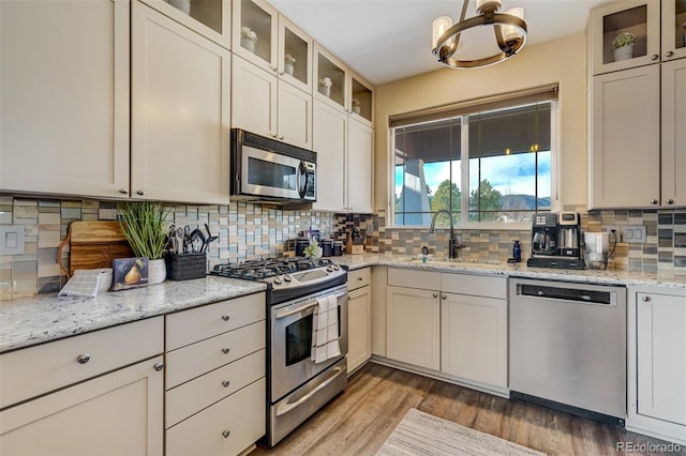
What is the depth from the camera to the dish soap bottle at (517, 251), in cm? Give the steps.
Edge pixels: (517, 240), (516, 262)
True size across the view ≈ 18.3 cm
Size in pixels = sqrt((517 - 516)^2 + (262 - 240)^2) = 22 px
Focal length ≈ 320 px
Depth = focal length * true size / size in pixels = 320 * 18.3 / 22 = 266.2 cm
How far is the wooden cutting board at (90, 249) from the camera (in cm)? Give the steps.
Edge pixels: (57, 253), (132, 253)
True size across the view ≈ 37.3 cm
Size in pixels = 132 - 57 = 75 px
Depth = focal length * true size / size in pixels = 320 * 37.3 / 75 = 159.1 cm
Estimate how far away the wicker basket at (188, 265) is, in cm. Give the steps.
Edge pixels: (165, 265), (207, 265)
True size across the view ≈ 23.1 cm
Size in pixels = 207 - 165 = 42 px
Depth = focal length * true size / size in pixels = 320 * 23.1 / 42 = 176.0 cm
